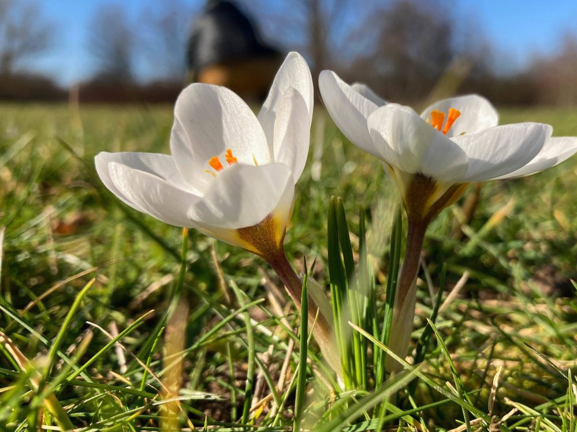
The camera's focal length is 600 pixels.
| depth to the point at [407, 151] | 13.8 cm |
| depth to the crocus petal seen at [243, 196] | 12.4 cm |
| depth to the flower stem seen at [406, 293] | 15.1 cm |
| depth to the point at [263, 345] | 18.0 cm |
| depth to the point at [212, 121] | 15.4 cm |
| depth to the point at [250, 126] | 15.1 cm |
